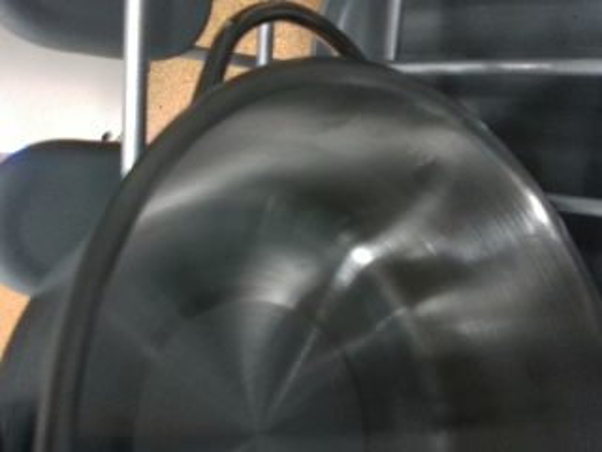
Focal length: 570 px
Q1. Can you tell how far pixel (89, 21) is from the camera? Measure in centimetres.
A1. 13.3 centimetres

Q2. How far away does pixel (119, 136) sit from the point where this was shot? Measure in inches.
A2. 15.7 inches

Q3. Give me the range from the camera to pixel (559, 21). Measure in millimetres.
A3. 152 millimetres

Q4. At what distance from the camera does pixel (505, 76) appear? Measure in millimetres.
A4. 163 millimetres

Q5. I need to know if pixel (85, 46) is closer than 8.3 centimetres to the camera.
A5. no

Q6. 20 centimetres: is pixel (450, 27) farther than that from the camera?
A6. no

